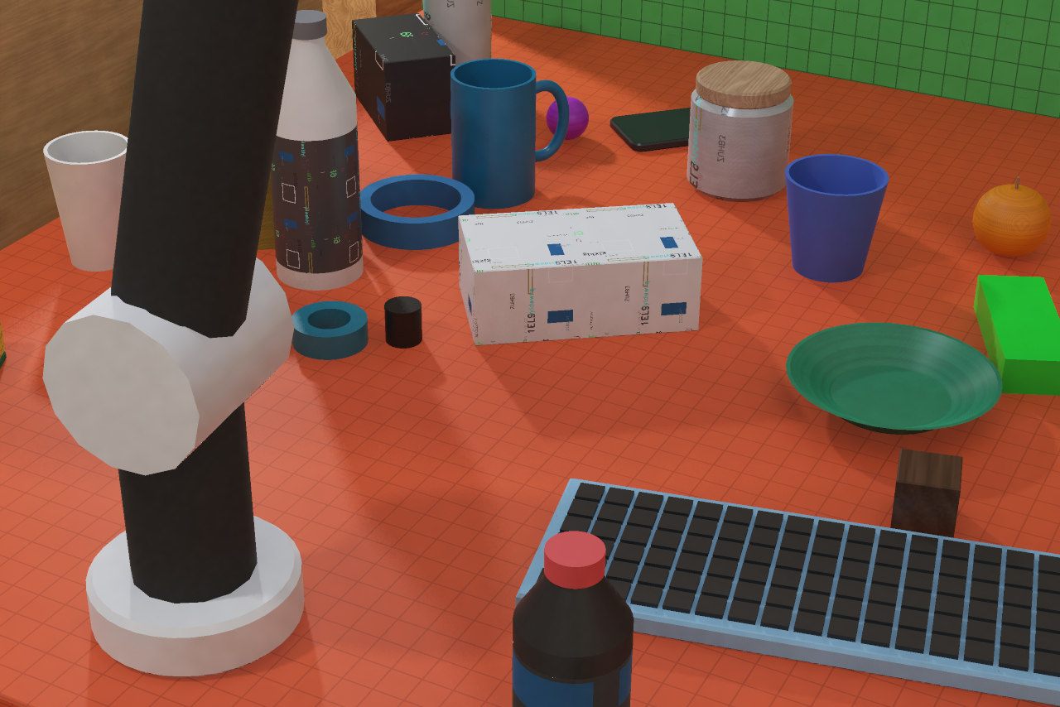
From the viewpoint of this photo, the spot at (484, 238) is 1.4 metres away.
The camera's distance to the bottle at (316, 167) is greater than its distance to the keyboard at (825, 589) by 0.3 metres.
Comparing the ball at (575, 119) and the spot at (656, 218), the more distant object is the ball at (575, 119).
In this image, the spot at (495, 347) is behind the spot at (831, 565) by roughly 0.3 metres.
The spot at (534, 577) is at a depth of 1.1 metres.
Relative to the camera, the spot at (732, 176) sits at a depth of 1.6 metres.
